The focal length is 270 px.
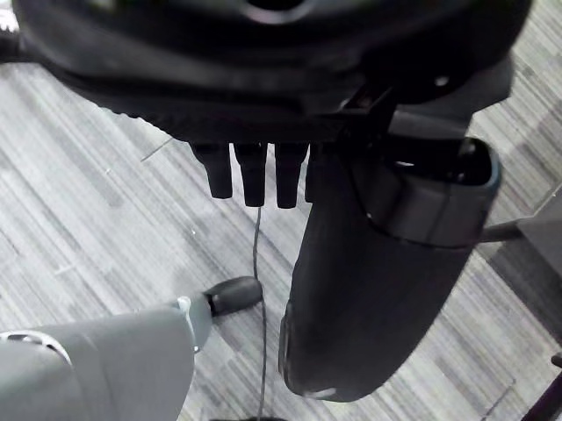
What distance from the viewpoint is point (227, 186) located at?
15.7 centimetres

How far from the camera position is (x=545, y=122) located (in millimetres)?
679

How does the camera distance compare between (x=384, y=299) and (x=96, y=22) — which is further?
(x=384, y=299)

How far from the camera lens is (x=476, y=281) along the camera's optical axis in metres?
0.62

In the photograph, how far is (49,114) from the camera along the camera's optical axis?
658 millimetres

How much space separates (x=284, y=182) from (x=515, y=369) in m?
0.78

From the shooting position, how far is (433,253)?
0.219 feet

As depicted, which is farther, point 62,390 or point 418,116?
point 62,390

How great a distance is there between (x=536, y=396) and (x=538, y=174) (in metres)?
0.53

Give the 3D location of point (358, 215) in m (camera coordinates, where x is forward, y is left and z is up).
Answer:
(0.067, -0.017, 0.001)

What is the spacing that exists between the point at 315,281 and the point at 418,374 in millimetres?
671

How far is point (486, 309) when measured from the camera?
61.9 cm

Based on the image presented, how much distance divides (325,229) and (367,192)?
1.8cm

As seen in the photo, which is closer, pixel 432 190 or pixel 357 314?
pixel 432 190

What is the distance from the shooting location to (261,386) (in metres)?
0.59

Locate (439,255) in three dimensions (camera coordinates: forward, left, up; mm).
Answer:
(68, -38, -9)

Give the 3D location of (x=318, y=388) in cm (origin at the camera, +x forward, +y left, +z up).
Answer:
(11.4, -1.1, -7.2)

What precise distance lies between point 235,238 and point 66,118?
517 mm

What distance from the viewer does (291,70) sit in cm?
4.8

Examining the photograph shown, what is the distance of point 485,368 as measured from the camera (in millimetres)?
604

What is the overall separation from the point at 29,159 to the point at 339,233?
885 mm

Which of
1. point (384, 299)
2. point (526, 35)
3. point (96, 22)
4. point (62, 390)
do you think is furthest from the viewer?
point (526, 35)

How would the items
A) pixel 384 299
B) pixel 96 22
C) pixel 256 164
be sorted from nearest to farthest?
1. pixel 96 22
2. pixel 384 299
3. pixel 256 164
